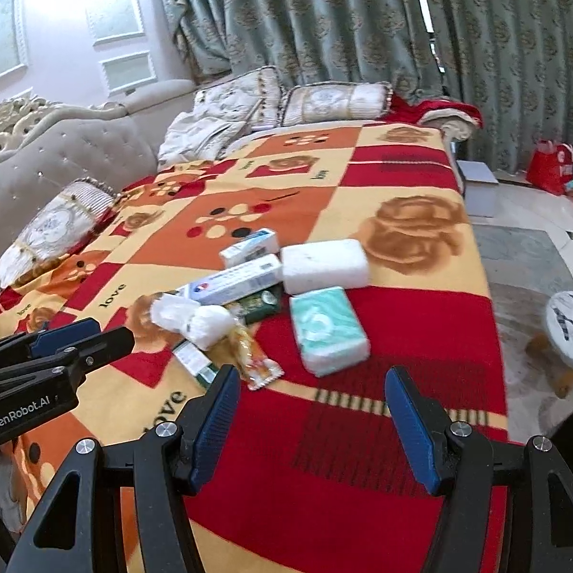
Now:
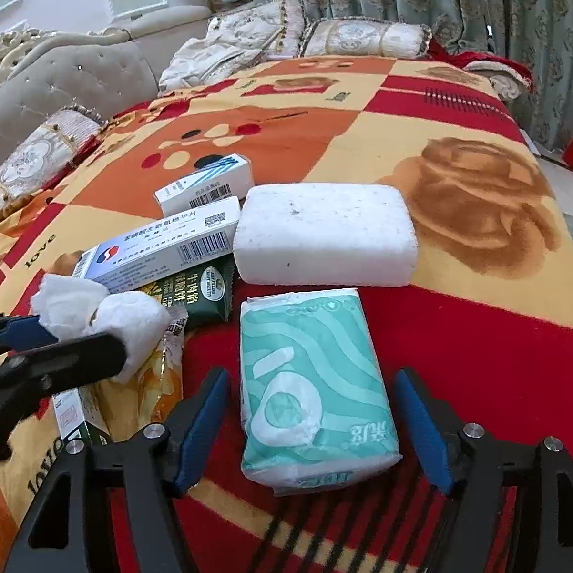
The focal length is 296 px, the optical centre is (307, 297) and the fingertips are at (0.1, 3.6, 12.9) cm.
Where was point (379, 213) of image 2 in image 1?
[350, 254]
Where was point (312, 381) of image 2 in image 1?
[327, 315]
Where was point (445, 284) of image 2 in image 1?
[387, 283]
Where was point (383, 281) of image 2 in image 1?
[355, 285]
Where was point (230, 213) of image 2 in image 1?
[274, 263]
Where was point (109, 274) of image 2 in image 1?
[207, 297]
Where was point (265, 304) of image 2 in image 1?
[301, 296]
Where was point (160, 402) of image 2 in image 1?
[249, 351]
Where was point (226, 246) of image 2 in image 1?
[275, 279]
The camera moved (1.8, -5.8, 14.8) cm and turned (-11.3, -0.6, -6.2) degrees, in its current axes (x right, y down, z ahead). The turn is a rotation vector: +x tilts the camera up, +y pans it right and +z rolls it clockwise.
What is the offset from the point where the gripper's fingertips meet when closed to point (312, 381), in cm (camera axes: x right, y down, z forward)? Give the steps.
Match in image 1: (327, 315)
Lens distortion: small
Corrected for the turn = (327, 315) rotated by (11.3, 0.6, 6.2) degrees = (331, 259)
Disparity in y = 259 - 381 = -122 px
Pixels from centre = 259 - 297 = -38 px
Depth = (focal length · move down - pixels from centre · move ahead) / disparity = (296 · (-5.8) - (-38) · 14.8) / (-122) = (-1716.8 - (-562.4)) / (-122) = -1154.4 / (-122) = 9.5 cm
Right of the camera = (x - centre x) · depth / focal length = (312 - 307) · 9.5 / 296 = 0.2 cm
Down from the camera = (y - centre y) · depth / focal length = (381 - 297) · 9.5 / 296 = 2.7 cm
Offset = (right, down, depth) - fingertips = (0.2, 2.7, 9.5) - (0.1, 3.6, 12.9) = (0.1, -0.9, -3.4) cm
Between the fingers? maybe
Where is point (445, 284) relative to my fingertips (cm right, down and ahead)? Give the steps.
Match in image 1: (387, 283)
Lens distortion: small
Corrected for the turn = (387, 283) rotated by (11.3, 0.6, 6.2) degrees = (397, 232)
Disparity in y = 232 - 284 = -52 px
Pixels from centre = 232 - 297 = -65 px
Depth = (focal length · move down - pixels from centre · move ahead) / disparity = (296 · (-5.8) - (-65) · 14.8) / (-52) = (-1716.8 - (-962)) / (-52) = -754.8 / (-52) = 14.5 cm
Right of the camera ≈ 7.3 cm
Down from the camera ≈ -0.7 cm
Offset = (right, down, depth) - fingertips = (7.3, -0.7, 14.5) - (0.1, 3.6, 12.9) = (7.2, -4.3, 1.6) cm
Between the fingers? no
